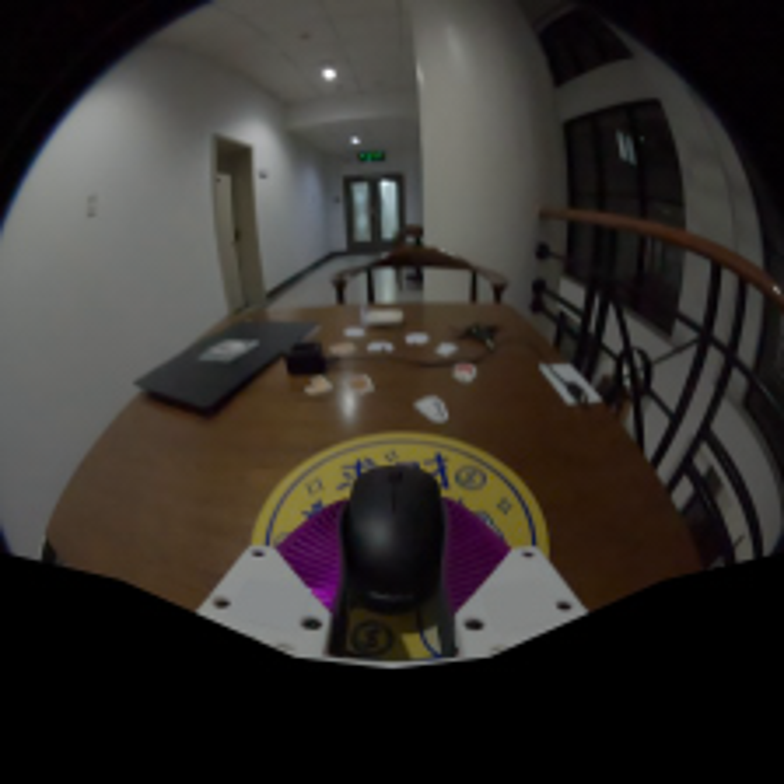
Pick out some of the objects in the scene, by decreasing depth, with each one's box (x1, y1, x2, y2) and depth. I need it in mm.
1. wooden chair: [332, 245, 508, 304]; 1260 mm
2. small white sticker: [452, 364, 476, 385]; 408 mm
3. small black box: [287, 343, 326, 374]; 408 mm
4. black laptop: [136, 322, 315, 413]; 402 mm
5. small white sticker: [346, 374, 374, 396]; 390 mm
6. small white sticker: [304, 374, 332, 396]; 388 mm
7. small white sticker: [413, 396, 448, 424]; 346 mm
8. round yellow mat: [252, 430, 550, 556]; 253 mm

